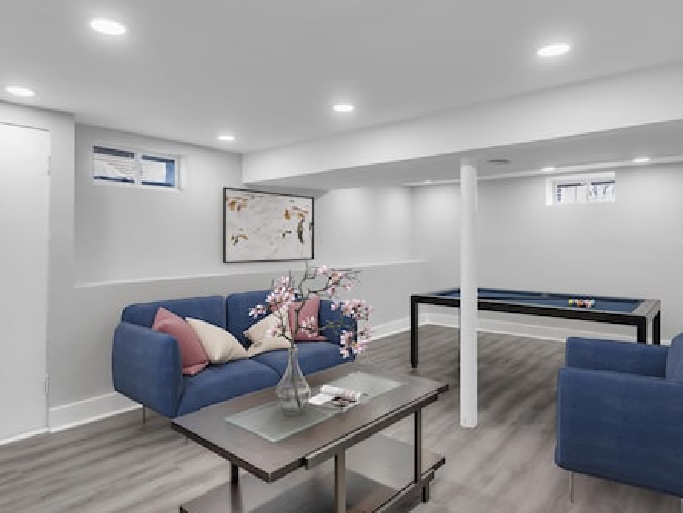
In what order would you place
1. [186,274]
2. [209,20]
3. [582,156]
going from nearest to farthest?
[209,20] < [582,156] < [186,274]

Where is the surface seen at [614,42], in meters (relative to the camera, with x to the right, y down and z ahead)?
(1.36, -1.07, 2.34)

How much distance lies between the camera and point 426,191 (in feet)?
26.0

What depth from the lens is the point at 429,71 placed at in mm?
2717

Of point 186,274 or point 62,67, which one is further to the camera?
point 186,274

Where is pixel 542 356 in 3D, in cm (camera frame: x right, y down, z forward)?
(241, 120, 568)

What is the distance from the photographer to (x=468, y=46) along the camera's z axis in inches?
93.6

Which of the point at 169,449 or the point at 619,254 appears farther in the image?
the point at 619,254

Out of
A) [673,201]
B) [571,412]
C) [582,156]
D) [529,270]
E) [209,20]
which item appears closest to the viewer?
[209,20]

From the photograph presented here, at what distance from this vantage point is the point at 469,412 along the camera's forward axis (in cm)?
362

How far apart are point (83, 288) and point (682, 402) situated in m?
3.92

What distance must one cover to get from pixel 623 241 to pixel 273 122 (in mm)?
4805

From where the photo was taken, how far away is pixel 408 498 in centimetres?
257

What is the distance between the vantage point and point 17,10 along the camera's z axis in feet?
6.25

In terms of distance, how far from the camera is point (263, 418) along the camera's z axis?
7.56 ft

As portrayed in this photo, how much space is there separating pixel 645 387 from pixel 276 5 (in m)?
2.45

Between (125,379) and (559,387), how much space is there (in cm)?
296

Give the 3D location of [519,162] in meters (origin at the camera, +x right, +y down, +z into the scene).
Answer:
(1.54, -0.82, 4.05)

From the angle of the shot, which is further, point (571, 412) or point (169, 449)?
point (169, 449)

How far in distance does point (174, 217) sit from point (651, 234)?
223 inches

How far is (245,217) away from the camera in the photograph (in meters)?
5.25

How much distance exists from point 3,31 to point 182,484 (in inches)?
102

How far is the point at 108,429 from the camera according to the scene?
351cm
